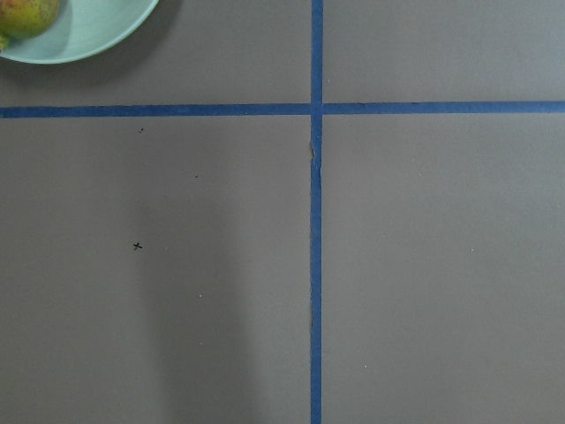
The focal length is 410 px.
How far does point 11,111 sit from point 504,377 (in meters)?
0.520

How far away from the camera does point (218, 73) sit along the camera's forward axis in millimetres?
367

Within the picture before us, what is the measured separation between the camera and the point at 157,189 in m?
0.376

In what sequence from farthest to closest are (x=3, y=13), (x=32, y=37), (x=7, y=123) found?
1. (x=7, y=123)
2. (x=32, y=37)
3. (x=3, y=13)

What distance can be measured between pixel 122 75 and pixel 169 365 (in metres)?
0.272

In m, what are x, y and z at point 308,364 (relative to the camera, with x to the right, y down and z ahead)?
(0.024, 0.146, 0.387)

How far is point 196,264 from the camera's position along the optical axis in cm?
38.1

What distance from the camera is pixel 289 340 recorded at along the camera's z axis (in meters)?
0.385

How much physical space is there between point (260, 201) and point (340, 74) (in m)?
0.135

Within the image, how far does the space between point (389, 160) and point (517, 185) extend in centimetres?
11.8

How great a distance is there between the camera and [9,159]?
376mm

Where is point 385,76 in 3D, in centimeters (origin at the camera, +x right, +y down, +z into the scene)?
(9.1, -12.0, 36.5)

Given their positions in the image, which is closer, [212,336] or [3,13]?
[3,13]

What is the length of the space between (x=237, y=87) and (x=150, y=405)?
12.25 inches

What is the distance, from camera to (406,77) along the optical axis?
0.364 m

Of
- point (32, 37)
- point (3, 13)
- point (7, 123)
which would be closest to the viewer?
point (3, 13)

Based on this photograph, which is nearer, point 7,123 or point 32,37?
point 32,37

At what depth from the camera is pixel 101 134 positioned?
373 mm

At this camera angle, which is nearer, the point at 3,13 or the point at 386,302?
the point at 3,13

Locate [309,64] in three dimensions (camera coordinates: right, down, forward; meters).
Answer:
(0.023, -0.131, 0.365)

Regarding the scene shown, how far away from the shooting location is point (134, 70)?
367 mm

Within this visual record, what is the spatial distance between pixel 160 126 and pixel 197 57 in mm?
70

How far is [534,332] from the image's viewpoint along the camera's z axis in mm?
381
